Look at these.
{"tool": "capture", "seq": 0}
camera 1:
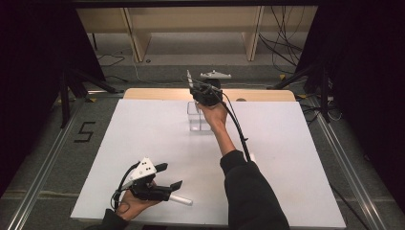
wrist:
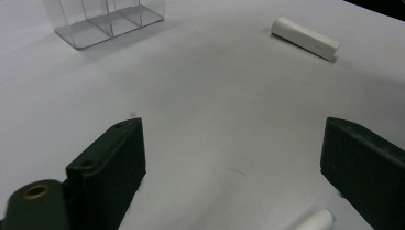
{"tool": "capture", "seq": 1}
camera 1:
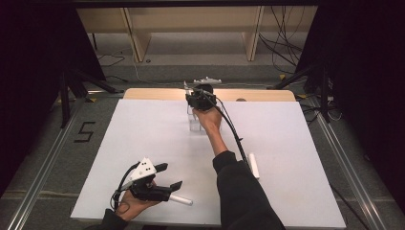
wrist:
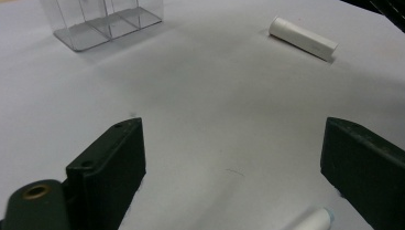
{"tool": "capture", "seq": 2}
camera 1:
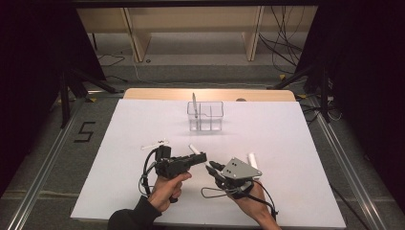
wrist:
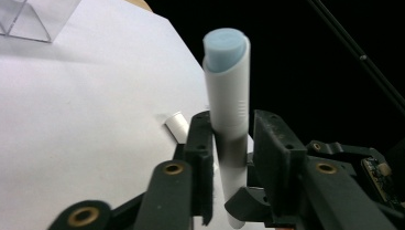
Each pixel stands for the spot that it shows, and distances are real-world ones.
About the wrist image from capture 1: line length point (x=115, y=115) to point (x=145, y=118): 0.026 m
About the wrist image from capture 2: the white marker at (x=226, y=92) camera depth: 0.077 m
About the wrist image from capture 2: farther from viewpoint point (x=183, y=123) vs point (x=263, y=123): Point (x=183, y=123)
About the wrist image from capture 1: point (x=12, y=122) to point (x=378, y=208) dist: 0.243 m
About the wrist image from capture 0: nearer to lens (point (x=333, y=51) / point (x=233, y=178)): Point (x=233, y=178)
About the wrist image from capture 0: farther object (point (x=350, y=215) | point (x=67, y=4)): Point (x=67, y=4)
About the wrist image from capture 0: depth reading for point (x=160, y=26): 0.320 m
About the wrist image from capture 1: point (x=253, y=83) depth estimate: 0.258 m
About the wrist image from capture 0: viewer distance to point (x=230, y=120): 0.216 m
